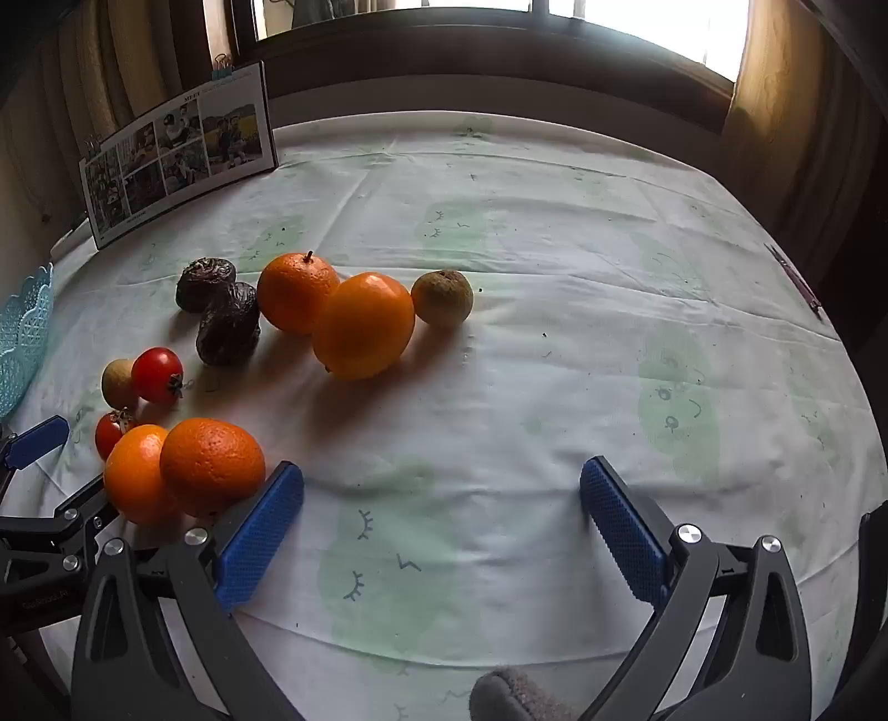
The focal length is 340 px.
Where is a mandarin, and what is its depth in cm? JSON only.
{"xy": [365, 324], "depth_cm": 11.9}
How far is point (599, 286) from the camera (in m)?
0.172
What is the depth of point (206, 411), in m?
0.129
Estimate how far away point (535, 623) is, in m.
0.082
